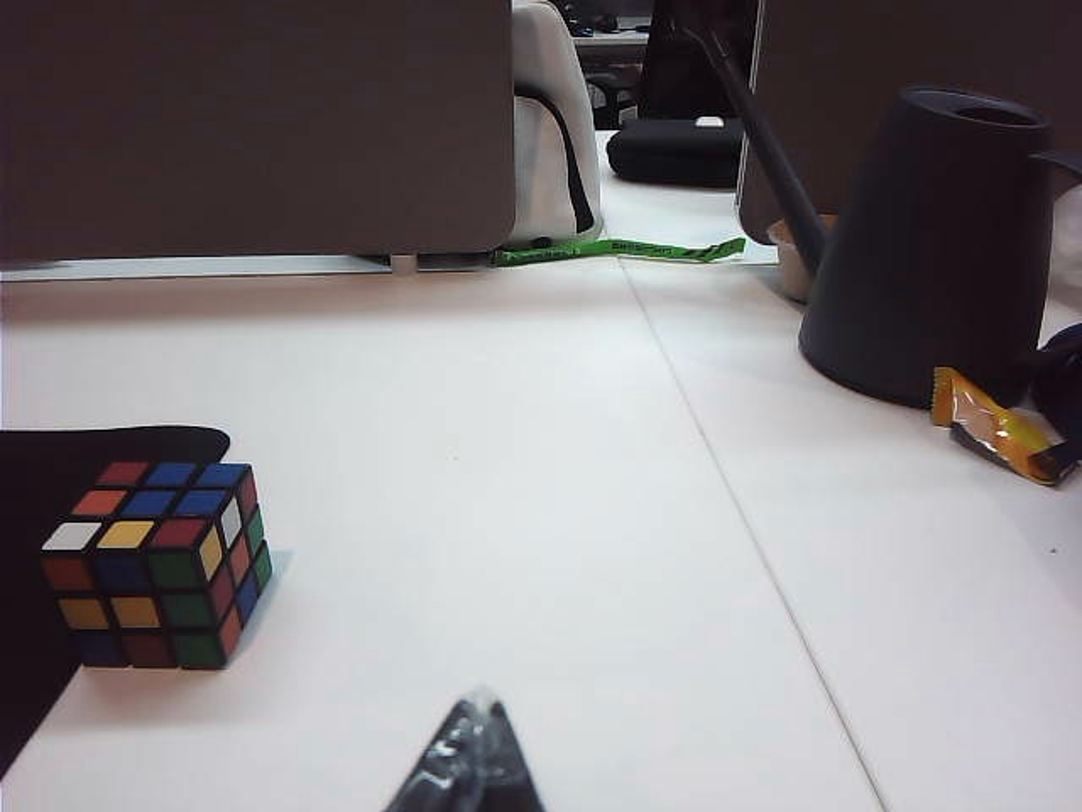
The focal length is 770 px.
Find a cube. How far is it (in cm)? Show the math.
Location: (158, 567)
Endpoints: (41, 565), (271, 565)
Size in pixels = 271 - 41 = 230 px
Actual size: about 8.7 cm
Depth = focal length * actual size / size in pixels = 770 * 8.7 / 230 = 29.1 cm
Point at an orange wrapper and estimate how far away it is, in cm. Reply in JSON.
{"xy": [1001, 428], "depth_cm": 43.7}
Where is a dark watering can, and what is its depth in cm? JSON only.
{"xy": [939, 237], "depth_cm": 44.8}
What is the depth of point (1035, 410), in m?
0.476
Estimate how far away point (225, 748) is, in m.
0.266
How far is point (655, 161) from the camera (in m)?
1.020
